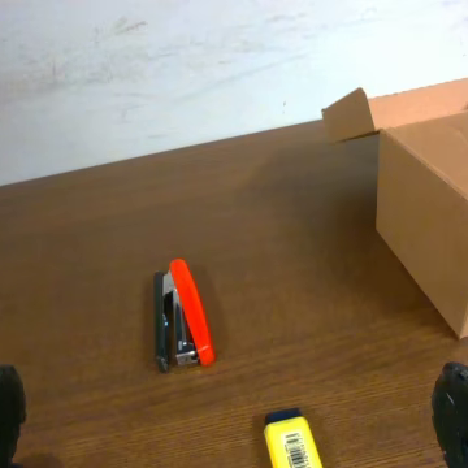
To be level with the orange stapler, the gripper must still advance 19.0 centimeters.
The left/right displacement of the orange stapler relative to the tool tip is 3.8 centimeters to the left.
